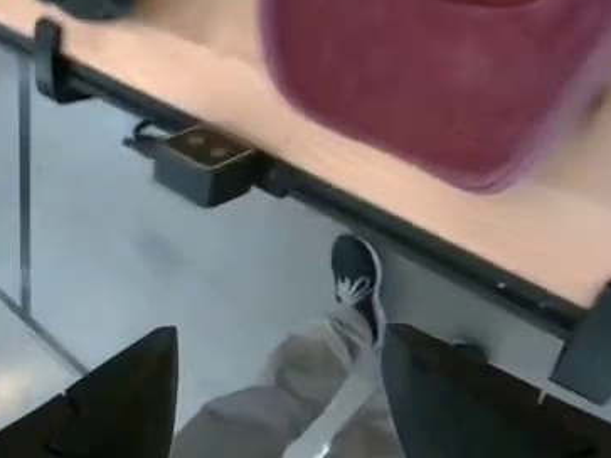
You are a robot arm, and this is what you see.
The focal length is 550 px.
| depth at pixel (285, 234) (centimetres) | 143 |
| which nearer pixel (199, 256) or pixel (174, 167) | pixel (174, 167) |
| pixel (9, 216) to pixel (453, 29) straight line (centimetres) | 229 |
